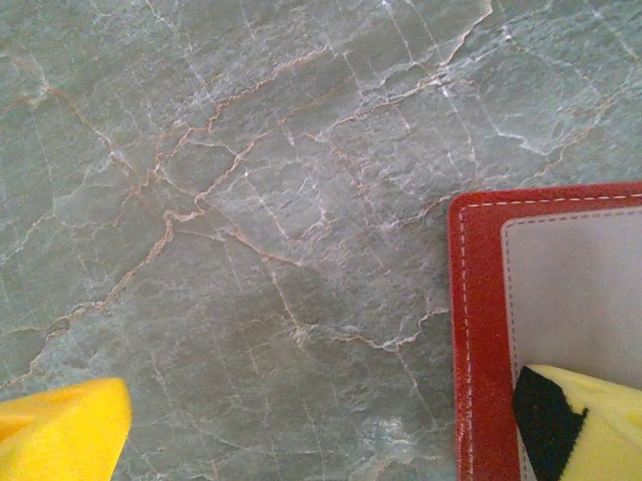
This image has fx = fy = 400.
You're trying to reach the red wallet near <489, 453>. Move left or right? Return JSON. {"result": "right"}
Please tell me the depth of the red wallet near <489, 453> as seen from the camera. [inches] Return JSON. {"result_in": 3.9}
Where is the red wallet near <489, 453> vertically relative to where my hand is pointing, in the wrist camera image? [inches] Return JSON. Use signs: + is down. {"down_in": 0.8}
